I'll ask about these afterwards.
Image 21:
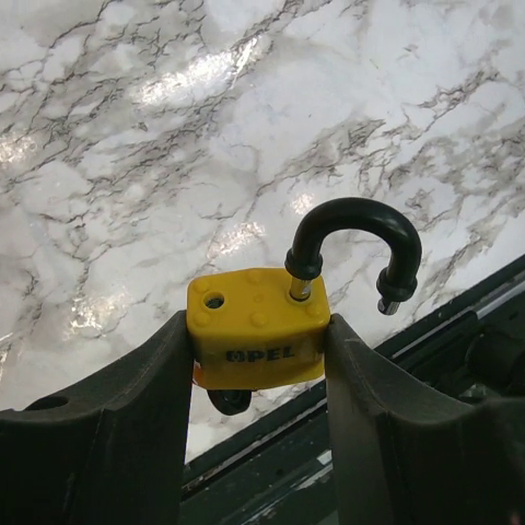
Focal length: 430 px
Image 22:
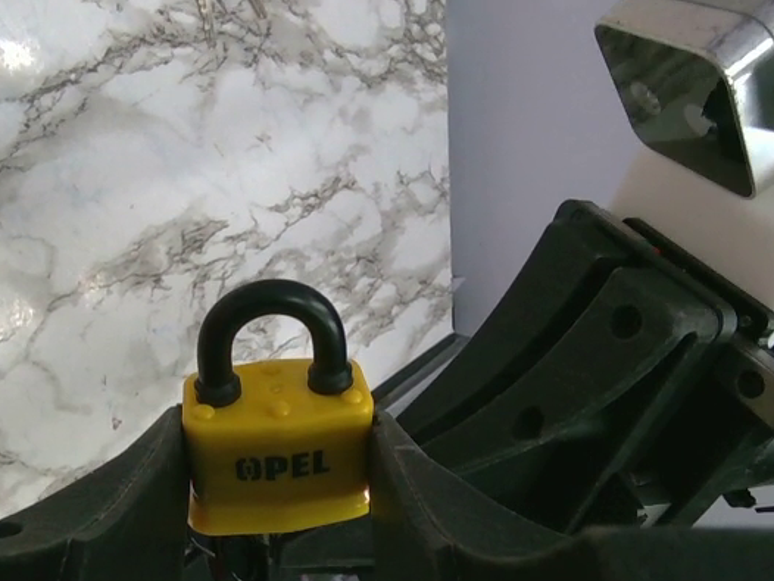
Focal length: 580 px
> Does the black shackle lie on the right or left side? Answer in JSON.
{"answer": "left"}
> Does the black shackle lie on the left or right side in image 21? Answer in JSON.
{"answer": "right"}
